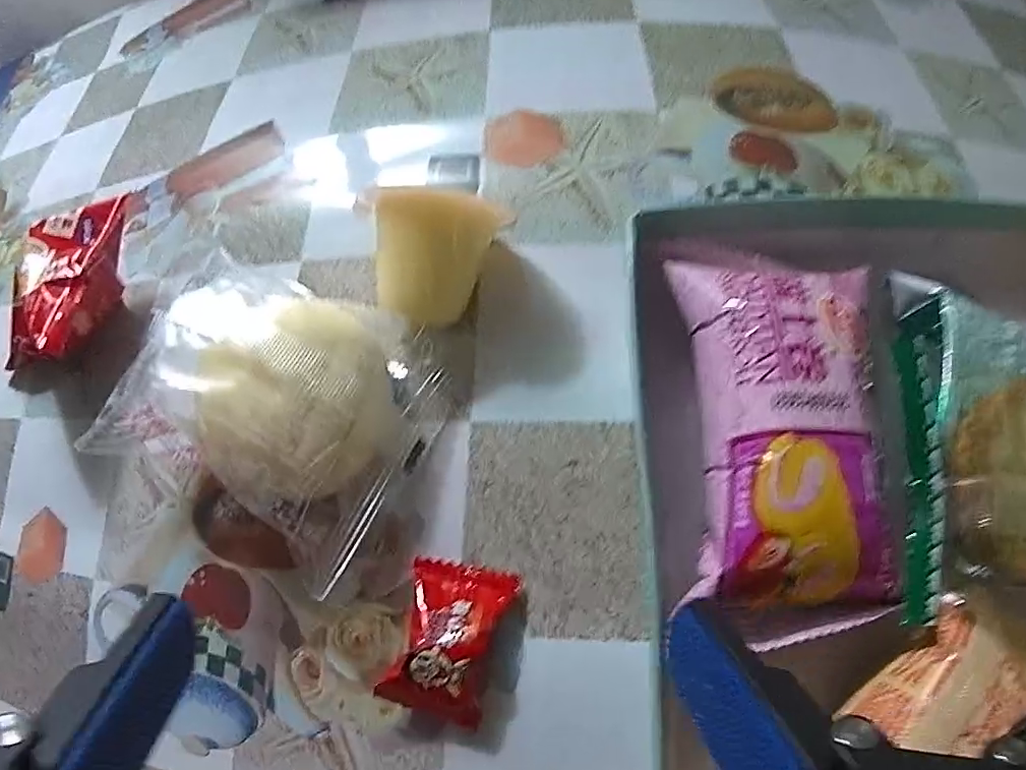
Query: Looking at the picture, what's the actual width of the jelly cup? In centimetres, please. Just the number.
Result: 3.3
Query: How much is the distance from the jelly cup at (431, 254) to the red bag at (70, 285)? In centimetres, please. Just the number.
Result: 13.7
Query: Where along the depth axis is the green-rimmed box, counting from the camera? In centimetres, please. Just the number.
Result: 14.3
Query: How far is the bun at (294, 407) away from the green-rimmed box at (904, 211)? In centimetres, please. Just the number.
Result: 19.3
Query: Depth comparison between the small red candy and the red bag: which is farther?
Result: red bag
